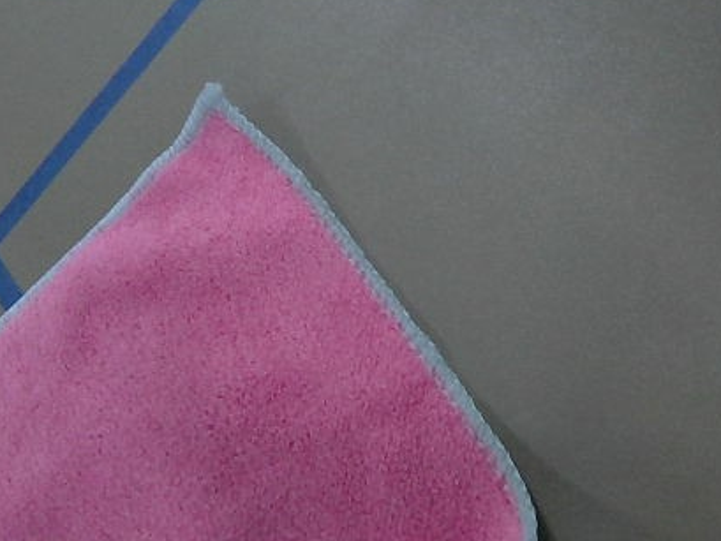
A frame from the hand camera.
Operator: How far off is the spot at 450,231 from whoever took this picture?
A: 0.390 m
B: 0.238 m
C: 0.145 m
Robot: B
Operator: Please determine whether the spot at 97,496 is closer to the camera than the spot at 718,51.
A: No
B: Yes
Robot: A
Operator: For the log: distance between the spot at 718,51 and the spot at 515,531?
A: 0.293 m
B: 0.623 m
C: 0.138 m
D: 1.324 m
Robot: C
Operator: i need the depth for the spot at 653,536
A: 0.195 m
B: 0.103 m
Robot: A
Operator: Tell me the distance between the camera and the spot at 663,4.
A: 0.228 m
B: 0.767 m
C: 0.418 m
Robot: A
